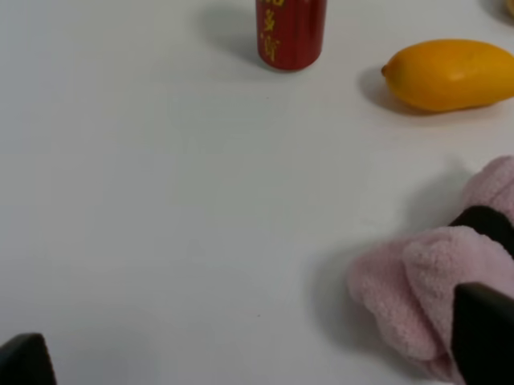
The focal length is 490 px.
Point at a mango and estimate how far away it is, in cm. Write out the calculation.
Position in the image: (450, 74)
Edge pixels: (446, 40), (450, 111)
Size in pixels = sqrt((450 - 446)^2 + (111 - 40)^2) = 71 px
True size: about 5.7 cm
Distance = focal length * true size / size in pixels = 490 * 5.7 / 71 = 39.3 cm
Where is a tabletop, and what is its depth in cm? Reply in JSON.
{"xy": [160, 200], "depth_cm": 38.8}
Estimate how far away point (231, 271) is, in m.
0.349
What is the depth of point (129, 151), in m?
0.421
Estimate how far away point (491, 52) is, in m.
0.388
